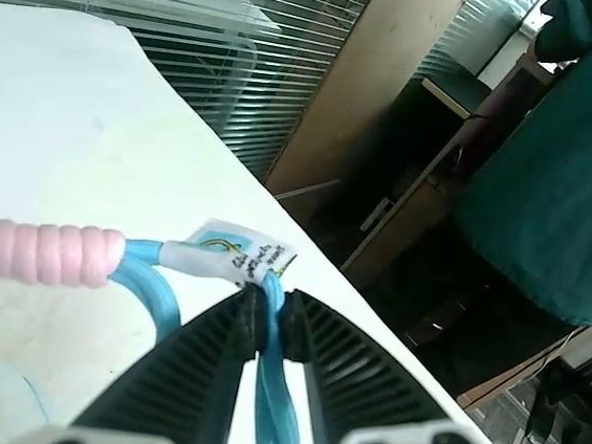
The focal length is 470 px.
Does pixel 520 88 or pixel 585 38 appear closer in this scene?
pixel 585 38

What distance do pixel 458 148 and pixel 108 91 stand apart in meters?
0.987

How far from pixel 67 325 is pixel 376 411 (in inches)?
11.60

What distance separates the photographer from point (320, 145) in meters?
1.587

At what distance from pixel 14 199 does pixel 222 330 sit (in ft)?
1.100

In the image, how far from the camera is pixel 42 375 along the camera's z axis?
29.6cm

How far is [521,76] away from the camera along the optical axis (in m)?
1.159

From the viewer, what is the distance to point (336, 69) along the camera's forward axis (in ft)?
4.347

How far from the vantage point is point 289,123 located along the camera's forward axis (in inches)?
54.20

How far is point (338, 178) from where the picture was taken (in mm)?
1913

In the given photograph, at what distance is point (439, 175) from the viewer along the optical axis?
132.4 centimetres

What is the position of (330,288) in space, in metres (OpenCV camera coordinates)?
(0.037, 0.071, 0.499)

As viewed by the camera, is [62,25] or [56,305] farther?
[62,25]

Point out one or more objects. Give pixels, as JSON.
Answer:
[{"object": "tag", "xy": [232, 253]}, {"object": "pink bead", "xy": [43, 253]}]

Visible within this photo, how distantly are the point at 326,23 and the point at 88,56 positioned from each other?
730 millimetres

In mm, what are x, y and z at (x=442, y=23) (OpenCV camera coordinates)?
(487, -658, 1583)

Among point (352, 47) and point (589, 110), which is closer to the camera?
point (589, 110)

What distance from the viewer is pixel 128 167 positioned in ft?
1.540
